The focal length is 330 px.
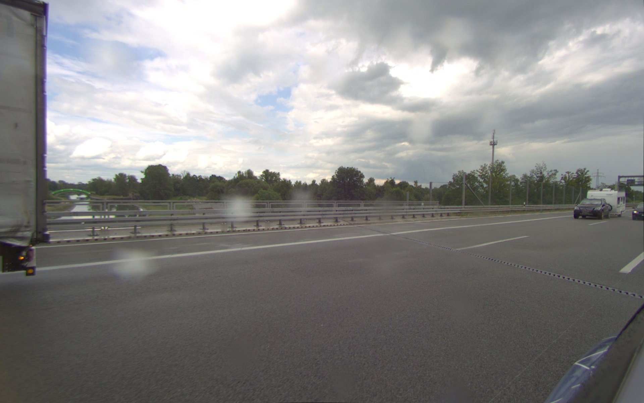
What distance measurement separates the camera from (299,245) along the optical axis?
9.72 meters

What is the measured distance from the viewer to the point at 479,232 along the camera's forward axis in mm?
14062

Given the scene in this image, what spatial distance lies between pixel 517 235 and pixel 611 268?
6136 millimetres

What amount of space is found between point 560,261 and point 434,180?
24.2 metres

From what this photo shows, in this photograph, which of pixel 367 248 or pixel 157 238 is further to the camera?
pixel 157 238

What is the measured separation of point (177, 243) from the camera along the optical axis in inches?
404

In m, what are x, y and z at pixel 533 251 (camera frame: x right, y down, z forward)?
(6.03, 1.45, 9.32)

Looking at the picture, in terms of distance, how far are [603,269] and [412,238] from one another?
5.48 metres

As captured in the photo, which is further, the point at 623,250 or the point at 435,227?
the point at 435,227

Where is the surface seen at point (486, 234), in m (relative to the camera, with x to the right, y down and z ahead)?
(6.75, 1.43, 13.34)

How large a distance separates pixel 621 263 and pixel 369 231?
26.4 ft

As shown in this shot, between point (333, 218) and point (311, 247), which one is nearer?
point (311, 247)

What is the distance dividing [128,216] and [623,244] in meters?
17.1

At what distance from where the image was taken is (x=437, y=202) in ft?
94.1

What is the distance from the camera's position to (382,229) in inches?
588

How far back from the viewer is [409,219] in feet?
73.7

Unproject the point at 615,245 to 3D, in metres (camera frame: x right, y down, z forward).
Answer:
(9.52, 1.49, 10.63)

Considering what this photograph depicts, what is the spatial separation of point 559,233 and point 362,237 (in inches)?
365

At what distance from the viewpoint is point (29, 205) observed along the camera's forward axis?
14.5 feet

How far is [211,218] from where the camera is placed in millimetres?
14301

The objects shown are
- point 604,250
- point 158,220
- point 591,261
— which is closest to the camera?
point 591,261

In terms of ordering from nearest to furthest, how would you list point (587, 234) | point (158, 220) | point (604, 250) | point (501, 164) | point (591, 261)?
point (591, 261)
point (604, 250)
point (158, 220)
point (587, 234)
point (501, 164)

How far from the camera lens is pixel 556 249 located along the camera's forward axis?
9.60m
